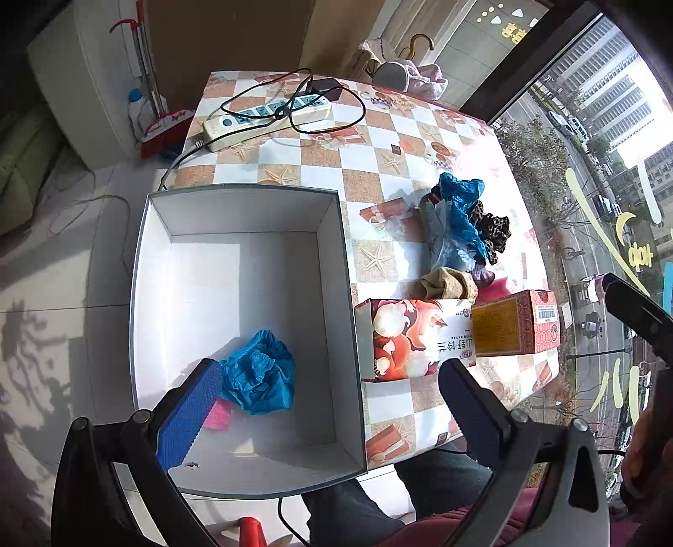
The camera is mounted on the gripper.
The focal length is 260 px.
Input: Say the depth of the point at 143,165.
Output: Maybe 0.828 m.
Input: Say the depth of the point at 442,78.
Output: Maybe 0.650 m.
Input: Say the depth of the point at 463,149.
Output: Maybe 0.499 m.
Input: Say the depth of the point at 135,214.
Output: Maybe 0.786 m.
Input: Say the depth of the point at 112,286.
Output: Maybe 0.712 m.
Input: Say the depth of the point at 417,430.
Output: Maybe 0.309 m.
